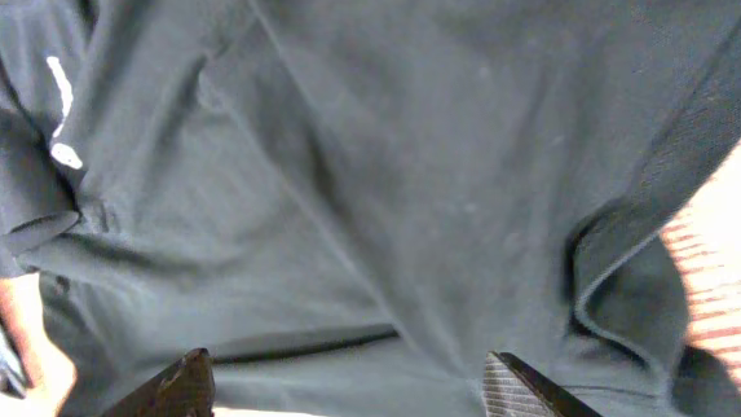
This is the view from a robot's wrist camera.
Query: Quick check: fingertips to the black fabric at (395, 165), along the approach axis, how far? Answer in a sentence.
Result: In the gripper's forward direction, the gap from the tips to the black fabric at (395, 165) measures 12.9 centimeters.
Query: In the end effector's frame, where vertically is the black fabric at (395, 165) compared with the gripper's line of pointing? Answer in a sentence.
Result: Measured in the wrist cam image, the black fabric at (395, 165)'s vertical distance from the end effector's aim line is 0.7 centimeters up.
Query: Where does the black fabric at (395, 165) sit laterally compared with the fingertips? Answer in a sentence.
Result: The left/right displacement of the black fabric at (395, 165) relative to the tool tip is 1.8 centimeters right.
